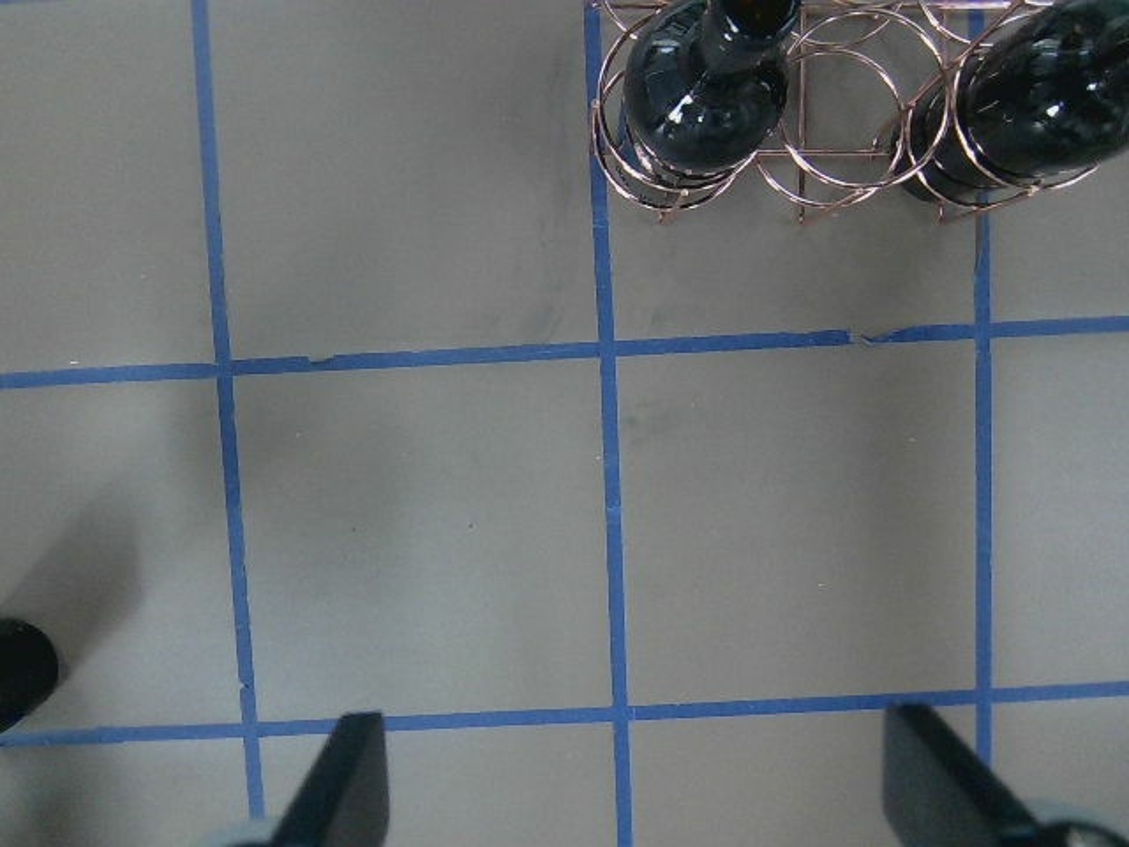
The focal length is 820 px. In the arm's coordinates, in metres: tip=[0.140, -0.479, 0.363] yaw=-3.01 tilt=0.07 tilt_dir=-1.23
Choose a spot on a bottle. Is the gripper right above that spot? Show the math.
Bottle: at (708, 71)
Where the gripper would land: (598, 499)
Gap right in the image ≈ 0.041 m
Gap up in the image ≈ 0.187 m
Image right, in the arm's axes = (cos(yaw), sin(yaw)) = (cos(-3.01), sin(-3.01)) = (-0.991, -0.131)
Image up, in the arm's axes = (-sin(yaw), cos(yaw)) = (0.131, -0.991)
Move = gap right * image right + gap up * image up = 0.041 * (-0.991, -0.131) + 0.187 * (0.131, -0.991) = (-0.016, -0.191) m
New position = tip + move = (0.140, -0.479) + (-0.016, -0.191) = (0.124, -0.670) m
Length of the move = sqrt((-0.016)^2 + (-0.191)^2) = 0.192 m
Lined up (within 0.02 m)? 0.192 >= 0.02, so no
